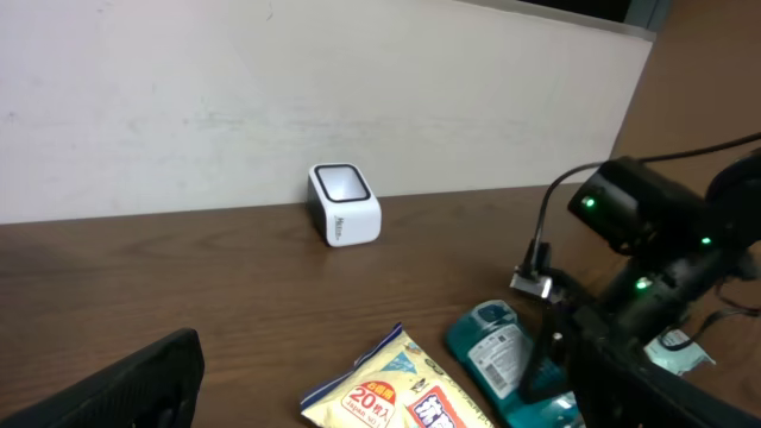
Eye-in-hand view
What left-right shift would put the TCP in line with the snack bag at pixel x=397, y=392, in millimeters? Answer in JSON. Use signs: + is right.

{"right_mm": 11}

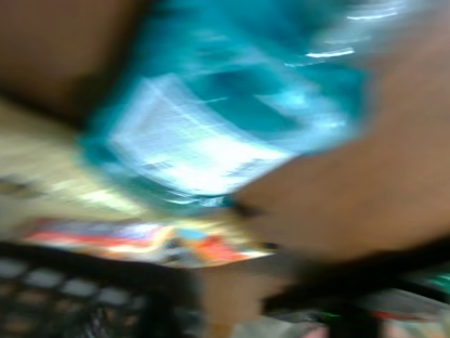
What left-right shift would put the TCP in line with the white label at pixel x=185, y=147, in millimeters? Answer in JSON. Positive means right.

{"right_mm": -36}

